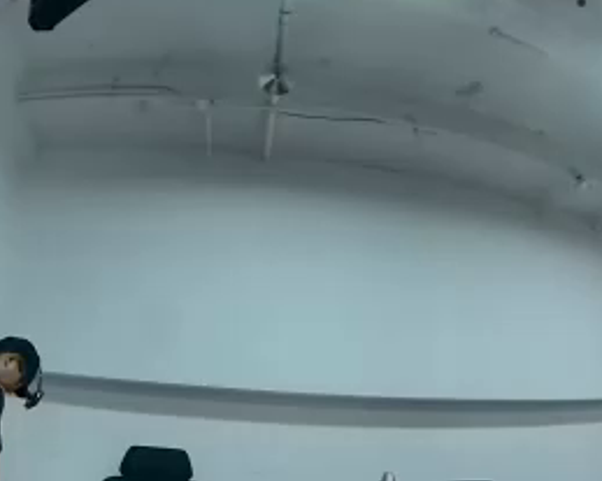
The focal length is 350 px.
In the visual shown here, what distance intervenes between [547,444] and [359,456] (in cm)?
137.0

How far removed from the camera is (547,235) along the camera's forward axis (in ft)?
8.691

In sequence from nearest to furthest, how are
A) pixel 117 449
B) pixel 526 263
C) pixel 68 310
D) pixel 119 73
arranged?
pixel 117 449
pixel 68 310
pixel 119 73
pixel 526 263

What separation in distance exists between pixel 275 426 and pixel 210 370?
0.460 meters

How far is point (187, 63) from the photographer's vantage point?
2.096 m

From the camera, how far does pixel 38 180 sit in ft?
6.788

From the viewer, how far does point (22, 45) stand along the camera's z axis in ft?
5.872

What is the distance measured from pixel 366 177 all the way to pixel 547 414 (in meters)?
2.043

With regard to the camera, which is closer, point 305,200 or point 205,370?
point 205,370

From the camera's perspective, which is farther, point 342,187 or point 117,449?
point 342,187

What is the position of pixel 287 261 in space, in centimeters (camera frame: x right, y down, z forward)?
(-7.8, 11.7, 202.9)

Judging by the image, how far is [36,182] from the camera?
2055mm

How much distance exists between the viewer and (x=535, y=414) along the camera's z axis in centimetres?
195.7

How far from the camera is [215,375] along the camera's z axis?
1.590 m

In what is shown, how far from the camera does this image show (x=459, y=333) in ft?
6.535

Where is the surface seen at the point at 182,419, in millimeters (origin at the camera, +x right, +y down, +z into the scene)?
(-601, 900, 1562)

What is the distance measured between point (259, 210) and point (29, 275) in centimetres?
143.8

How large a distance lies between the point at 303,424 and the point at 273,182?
1506 millimetres

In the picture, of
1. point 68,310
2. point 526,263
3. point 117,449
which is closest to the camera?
point 117,449

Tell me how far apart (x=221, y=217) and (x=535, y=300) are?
218.1cm

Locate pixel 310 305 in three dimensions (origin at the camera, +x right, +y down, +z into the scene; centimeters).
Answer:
(5.4, 35.0, 190.2)

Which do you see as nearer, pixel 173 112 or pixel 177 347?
pixel 177 347

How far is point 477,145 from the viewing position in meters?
2.421
